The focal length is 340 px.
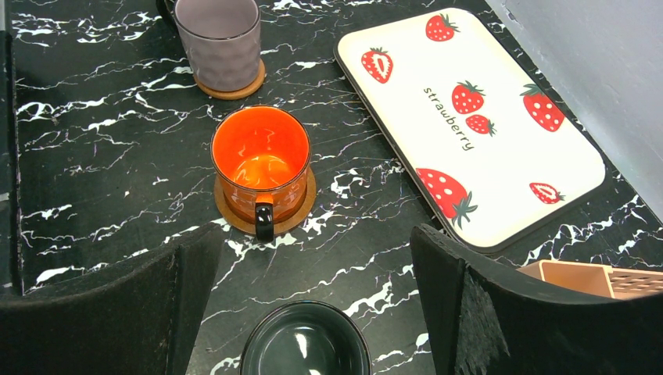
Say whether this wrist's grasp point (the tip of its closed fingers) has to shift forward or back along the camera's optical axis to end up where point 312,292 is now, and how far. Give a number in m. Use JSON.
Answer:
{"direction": "forward", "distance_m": 0.190}

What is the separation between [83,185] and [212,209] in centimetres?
13.7

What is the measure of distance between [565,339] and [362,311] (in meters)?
0.300

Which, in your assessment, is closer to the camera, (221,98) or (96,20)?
(221,98)

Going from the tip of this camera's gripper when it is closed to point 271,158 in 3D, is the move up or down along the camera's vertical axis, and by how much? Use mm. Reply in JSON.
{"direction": "up", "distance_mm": 53}

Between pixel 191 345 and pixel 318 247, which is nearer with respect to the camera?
pixel 191 345

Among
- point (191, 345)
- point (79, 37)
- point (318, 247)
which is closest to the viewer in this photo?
point (191, 345)

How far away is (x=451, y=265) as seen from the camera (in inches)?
3.99

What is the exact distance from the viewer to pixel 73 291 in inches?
2.87

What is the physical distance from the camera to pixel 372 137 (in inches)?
16.91

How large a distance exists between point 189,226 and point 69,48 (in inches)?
11.66

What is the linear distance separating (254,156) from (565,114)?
0.456 m

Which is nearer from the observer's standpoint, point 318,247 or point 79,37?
point 318,247

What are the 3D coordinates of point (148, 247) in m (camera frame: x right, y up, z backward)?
(-0.183, -0.056, -0.336)

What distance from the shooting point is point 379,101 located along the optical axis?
45.1 cm

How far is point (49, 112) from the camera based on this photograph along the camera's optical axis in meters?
0.384

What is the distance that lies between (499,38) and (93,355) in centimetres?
64.4

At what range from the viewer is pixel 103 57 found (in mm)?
426

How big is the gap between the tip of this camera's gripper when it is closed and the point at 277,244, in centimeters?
21.5

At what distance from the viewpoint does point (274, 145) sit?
35.6 cm

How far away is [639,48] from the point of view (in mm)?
429

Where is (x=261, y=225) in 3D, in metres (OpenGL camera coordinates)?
(-0.057, -0.028, -0.276)

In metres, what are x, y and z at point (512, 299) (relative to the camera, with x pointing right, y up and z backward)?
(0.037, -0.022, -0.069)

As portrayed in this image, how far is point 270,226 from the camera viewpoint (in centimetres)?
27.8

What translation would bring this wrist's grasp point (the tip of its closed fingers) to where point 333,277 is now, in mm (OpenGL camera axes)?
(9, -72, -199)

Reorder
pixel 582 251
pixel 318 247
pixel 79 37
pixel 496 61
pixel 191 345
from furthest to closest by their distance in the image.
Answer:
pixel 496 61
pixel 79 37
pixel 582 251
pixel 318 247
pixel 191 345

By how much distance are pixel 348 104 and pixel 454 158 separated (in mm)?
154
